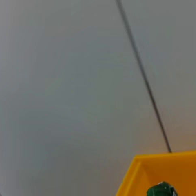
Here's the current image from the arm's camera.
**Question:** Distance of the plain grey wall at pixel [68, 82] relative to point [7, 74]? Answer in cm. Format: JSON
**Answer:** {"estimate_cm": 11.6}

**Question:** Estimate depth: the plain grey wall at pixel [68, 82]. Answer in cm. Format: JSON
**Answer:** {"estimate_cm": 37.9}

**Question:** How far does the camera sit from point [1, 77]? Answer in cm. Format: JSON
**Answer:** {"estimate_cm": 42.9}

